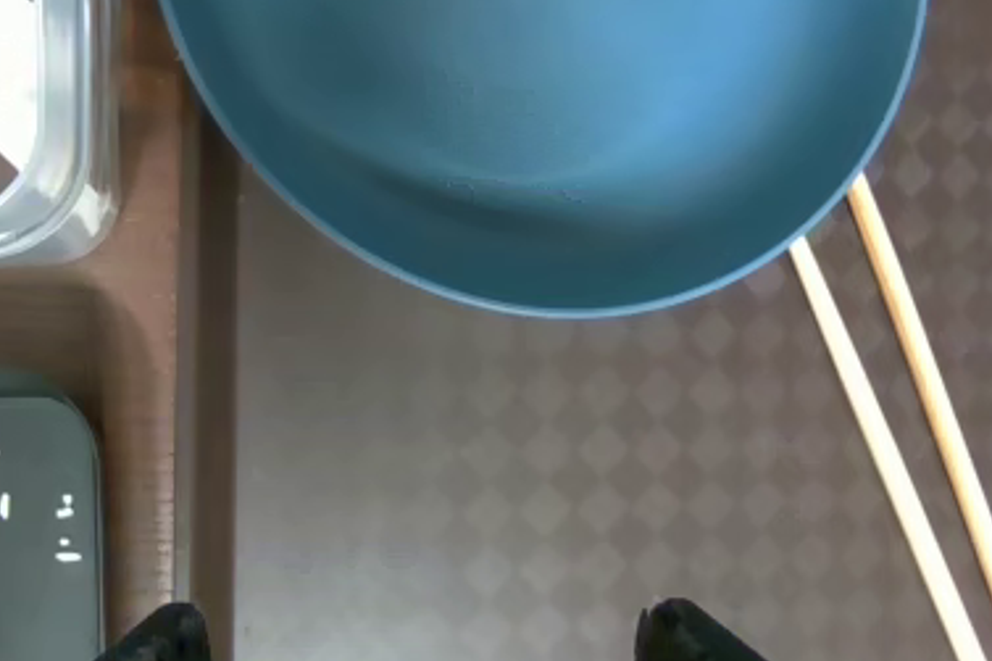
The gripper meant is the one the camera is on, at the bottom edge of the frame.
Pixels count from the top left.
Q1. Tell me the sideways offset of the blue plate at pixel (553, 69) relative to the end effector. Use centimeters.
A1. 3.9 centimeters right

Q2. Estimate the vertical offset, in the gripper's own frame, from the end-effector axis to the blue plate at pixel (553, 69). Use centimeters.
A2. 3.3 centimeters up

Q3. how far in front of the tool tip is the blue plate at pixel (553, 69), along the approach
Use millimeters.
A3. 198 millimeters

